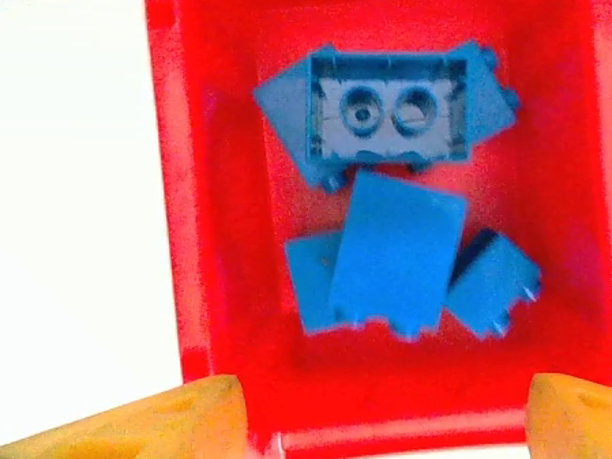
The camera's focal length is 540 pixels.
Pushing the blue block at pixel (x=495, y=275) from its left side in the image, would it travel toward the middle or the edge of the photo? the edge
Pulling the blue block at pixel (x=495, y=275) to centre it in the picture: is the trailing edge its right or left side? right
